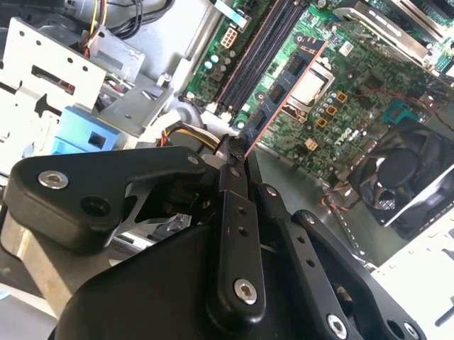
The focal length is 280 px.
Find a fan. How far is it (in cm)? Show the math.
Location: (410, 157)
Edge pixels: (372, 213), (443, 137)
Size in the image = √((443 - 372)² + (213 - 137)²) = 104 px
True size ≈ 9.2 cm
Depth = focal length · true size / size in the image = 280 · 9.2 / 104 = 24.8 cm
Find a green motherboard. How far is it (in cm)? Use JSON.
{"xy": [364, 90], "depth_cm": 33.5}
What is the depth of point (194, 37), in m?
0.323
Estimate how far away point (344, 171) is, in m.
0.364
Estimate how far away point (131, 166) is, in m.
0.089
